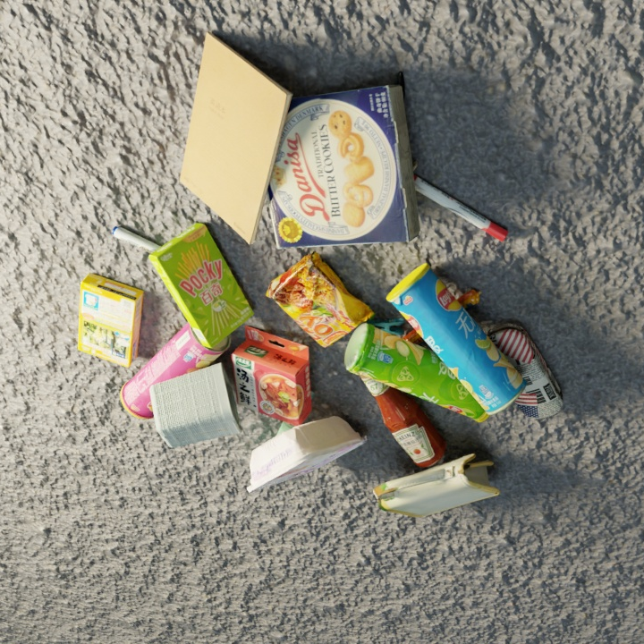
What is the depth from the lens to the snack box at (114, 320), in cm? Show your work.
Edge pixels: (109, 278), (109, 361)
Actual size parallel to the image plane: about 12.8 cm
Size in pixels = 361 - 278 = 83 px
Focal length: about 820 px
Distance = focal length * actual size / size in pixels = 820 * 12.8 / 83 = 126.5 cm
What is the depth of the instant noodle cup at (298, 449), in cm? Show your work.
Edge pixels: (249, 480), (364, 437)
Actual size parallel to the image plane: about 18.7 cm
Size in pixels = sqrt((364 - 249)^2 + (480 - 437)^2) = 123 px
Distance = focal length * actual size / size in pixels = 820 * 18.7 / 123 = 124.7 cm
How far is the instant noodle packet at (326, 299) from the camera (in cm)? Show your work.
Edge pixels: (287, 270), (347, 334)
Actual size parallel to the image plane: about 12.3 cm
Size in pixels = sqrt((347 - 287)^2 + (334 - 270)^2) = 88 px
Distance = focal length * actual size / size in pixels = 820 * 12.3 / 88 = 114.6 cm
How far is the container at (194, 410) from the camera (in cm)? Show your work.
Edge pixels: (153, 422), (232, 397)
Actual size parallel to the image plane: about 12.2 cm
Size in pixels = sqrt((232 - 153)^2 + (422 - 397)^2) = 83 px
Distance = focal length * actual size / size in pixels = 820 * 12.2 / 83 = 120.5 cm
